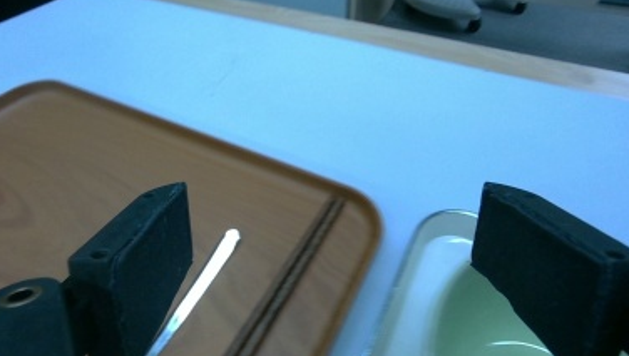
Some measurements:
The spoon handle near column 198, row 286 to the point at column 106, row 97, how far, in centimeters? -> 22.0 centimetres
What depth does the camera see the point at column 106, row 97 at, in centimeters? -> 32.8 centimetres
What depth would a depth sensor at the camera report for the spoon handle near column 198, row 286, in centimeters? -> 21.1 centimetres
